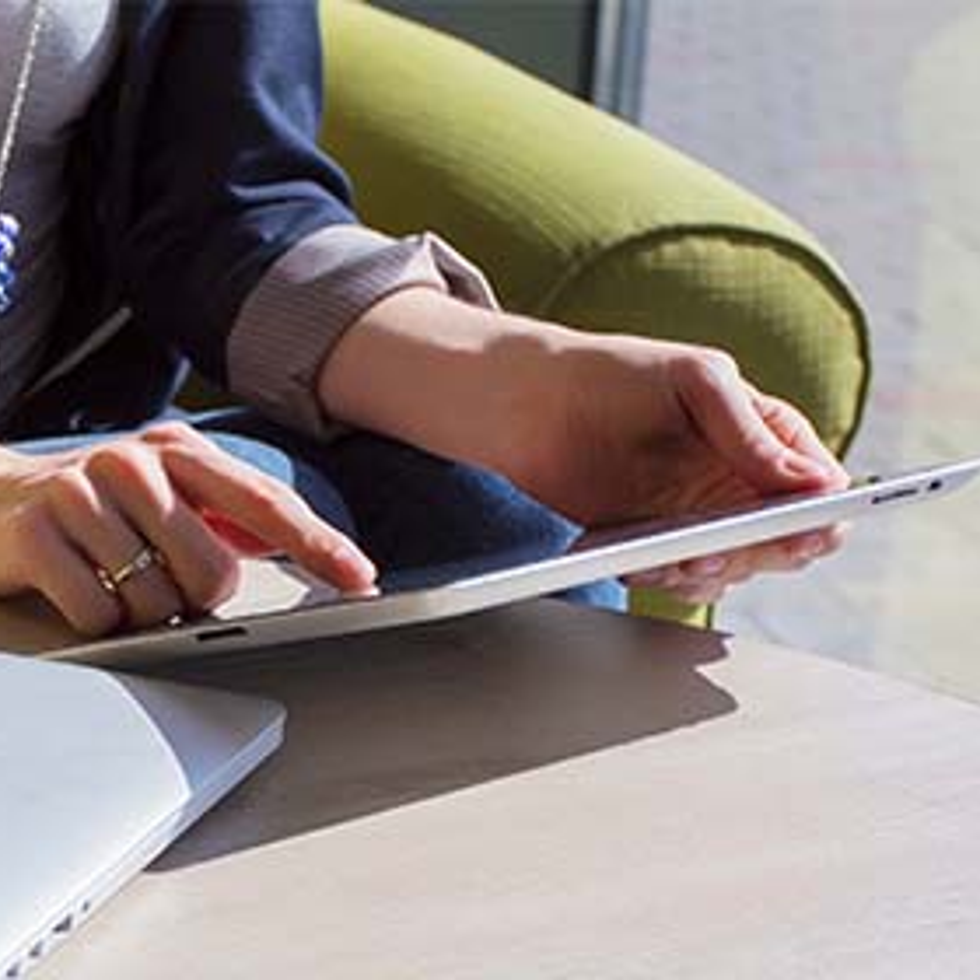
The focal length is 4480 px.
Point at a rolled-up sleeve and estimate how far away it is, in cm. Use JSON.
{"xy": [330, 309], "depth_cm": 154.3}
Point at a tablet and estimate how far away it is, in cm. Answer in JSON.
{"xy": [526, 572], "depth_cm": 123.6}
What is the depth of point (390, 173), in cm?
184.7
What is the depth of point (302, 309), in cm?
155.3
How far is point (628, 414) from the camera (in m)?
1.43
